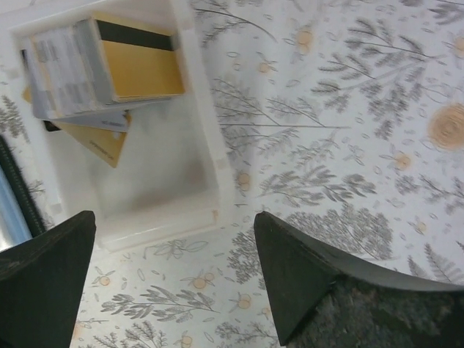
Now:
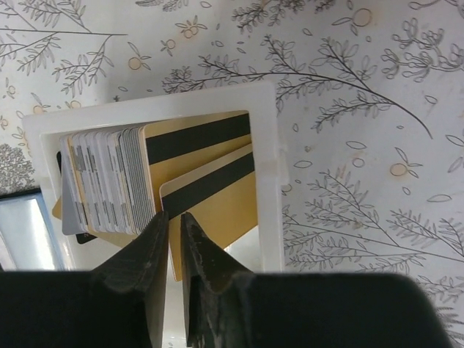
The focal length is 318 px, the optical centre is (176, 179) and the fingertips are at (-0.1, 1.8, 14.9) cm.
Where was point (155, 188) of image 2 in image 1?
[109, 60]
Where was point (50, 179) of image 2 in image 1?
[17, 70]
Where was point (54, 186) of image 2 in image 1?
[22, 75]
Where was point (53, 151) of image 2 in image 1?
[18, 48]
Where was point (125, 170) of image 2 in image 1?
[83, 52]
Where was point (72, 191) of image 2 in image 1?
[39, 82]
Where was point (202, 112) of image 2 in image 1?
out of view
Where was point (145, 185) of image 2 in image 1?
[101, 60]
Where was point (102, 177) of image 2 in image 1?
[64, 63]
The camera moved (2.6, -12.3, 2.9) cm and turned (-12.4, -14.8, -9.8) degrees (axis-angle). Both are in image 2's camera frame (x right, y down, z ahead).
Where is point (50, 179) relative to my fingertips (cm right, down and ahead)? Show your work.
Match in image 1: (17, 70)
Lens distortion: small
Without the rotation = (17, 70) rotated by (12.4, 14.8, 9.8) degrees = (125, -21)
Shift in y = -21 - 179 = -200 px
Pixels from centre = -21 - 179 = -200 px
Depth = (focal length * move down - pixels from centre * move ahead) / shift = (318 * (-12.3) - (-200) * 2.9) / (-200) = (-3911.4 - (-580)) / (-200) = -3331.4 / (-200) = 16.7 cm
Right of the camera = (x - centre x) * depth / focal length = (50 - 176) * 16.7 / 318 = -6.6 cm
Down from the camera = (y - centre y) * depth / focal length = (179 - 179) * 16.7 / 318 = 0.0 cm
From the fingertips = (right, down, depth) - fingertips = (-6.6, 0.0, 16.7) - (-0.1, 1.8, 14.9) = (-6.5, -1.8, 1.8) cm
Is that point where the fingertips would close? no
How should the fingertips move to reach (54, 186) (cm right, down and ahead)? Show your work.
Match in image 1: (22, 75)
Lens distortion: small
Without the rotation = (22, 75) rotated by (12.4, 14.8, 9.8) degrees = (129, -15)
Shift in y = -15 - 186 = -201 px
Pixels from centre = -15 - 179 = -194 px
Depth = (focal length * move down - pixels from centre * move ahead) / shift = (318 * (-12.3) - (-194) * 2.9) / (-201) = (-3911.4 - (-562.6)) / (-201) = -3348.8 / (-201) = 16.7 cm
Right of the camera = (x - centre x) * depth / focal length = (54 - 176) * 16.7 / 318 = -6.4 cm
Down from the camera = (y - centre y) * depth / focal length = (186 - 179) * 16.7 / 318 = 0.4 cm
From the fingertips = (right, down, depth) - fingertips = (-6.4, 0.4, 16.7) - (-0.1, 1.8, 14.9) = (-6.3, -1.4, 1.8) cm
Is that point where the fingertips would close? no
